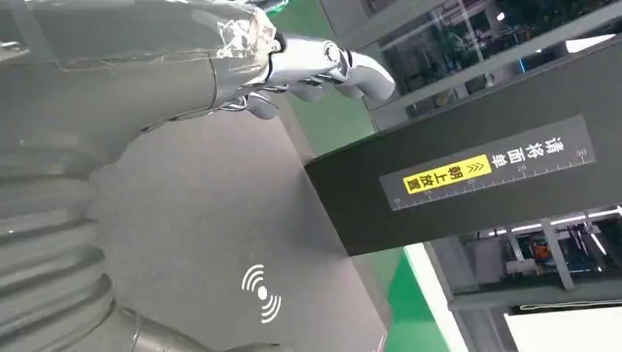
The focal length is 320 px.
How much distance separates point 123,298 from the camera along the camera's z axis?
0.631 ft

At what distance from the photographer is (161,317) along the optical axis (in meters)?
0.209

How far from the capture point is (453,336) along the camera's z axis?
2536mm
